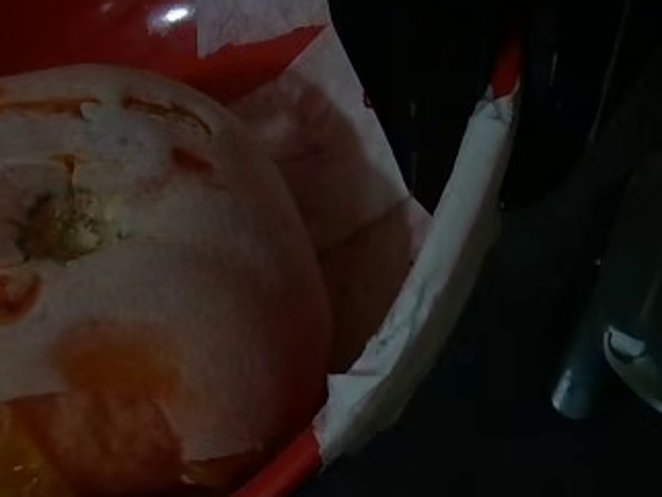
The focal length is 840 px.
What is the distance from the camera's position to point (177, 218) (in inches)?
4.72

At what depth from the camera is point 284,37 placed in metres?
0.17

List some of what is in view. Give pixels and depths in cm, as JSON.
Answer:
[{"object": "frosty whitish-orange round fruit", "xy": [83, 290], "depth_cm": 11.3}]

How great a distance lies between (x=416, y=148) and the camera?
0.08m

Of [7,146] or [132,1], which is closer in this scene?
[7,146]

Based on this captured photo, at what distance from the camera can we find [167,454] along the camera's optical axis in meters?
0.11

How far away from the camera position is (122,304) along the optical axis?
0.11m

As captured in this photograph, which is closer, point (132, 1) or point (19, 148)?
point (19, 148)

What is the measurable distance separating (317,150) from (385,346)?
0.09 meters

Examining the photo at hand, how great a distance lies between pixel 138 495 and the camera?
10.9 centimetres

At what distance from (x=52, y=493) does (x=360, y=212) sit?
7.0 centimetres

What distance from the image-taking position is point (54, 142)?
4.95 inches

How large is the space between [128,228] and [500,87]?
0.212ft

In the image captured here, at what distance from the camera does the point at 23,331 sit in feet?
0.37

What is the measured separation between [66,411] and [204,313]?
0.84 inches

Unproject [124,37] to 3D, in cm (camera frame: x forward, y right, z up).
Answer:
(17.7, -4.2, 4.3)

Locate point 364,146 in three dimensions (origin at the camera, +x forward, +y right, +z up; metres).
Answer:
(0.153, 0.006, 0.018)
